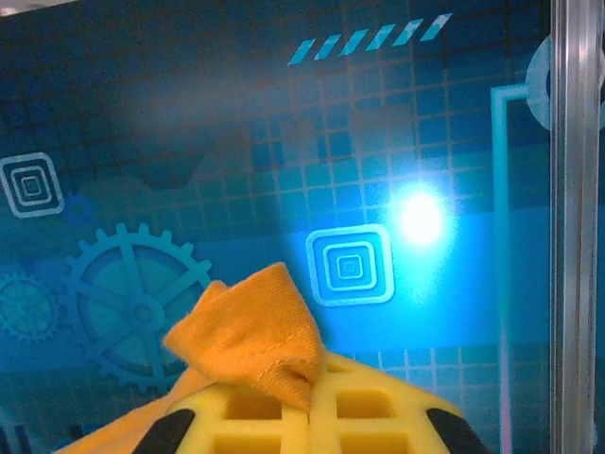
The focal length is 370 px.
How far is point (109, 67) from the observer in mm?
486

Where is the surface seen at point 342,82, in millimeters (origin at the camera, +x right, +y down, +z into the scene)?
(48, -183, 457)

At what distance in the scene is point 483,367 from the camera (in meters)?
0.522

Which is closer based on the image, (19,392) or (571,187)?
(571,187)

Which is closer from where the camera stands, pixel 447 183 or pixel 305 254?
pixel 447 183

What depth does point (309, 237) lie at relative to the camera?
0.512 m

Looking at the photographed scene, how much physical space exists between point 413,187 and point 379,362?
260 mm

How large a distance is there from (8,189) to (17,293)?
17.1 cm

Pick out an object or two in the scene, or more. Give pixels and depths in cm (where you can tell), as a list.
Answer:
- metal post (572,227): 43.6 cm
- t-shirt (250,336)

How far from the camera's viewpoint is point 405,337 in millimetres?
528

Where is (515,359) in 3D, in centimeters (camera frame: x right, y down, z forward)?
(29.6, 18.0, 51.2)

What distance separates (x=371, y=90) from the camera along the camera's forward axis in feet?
1.493

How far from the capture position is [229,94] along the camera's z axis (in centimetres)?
47.7

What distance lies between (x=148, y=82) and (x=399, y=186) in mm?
356

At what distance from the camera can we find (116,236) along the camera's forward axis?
0.549m

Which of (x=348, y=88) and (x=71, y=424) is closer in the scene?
(x=348, y=88)

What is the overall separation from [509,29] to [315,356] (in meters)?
0.486

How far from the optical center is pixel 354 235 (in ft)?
1.648
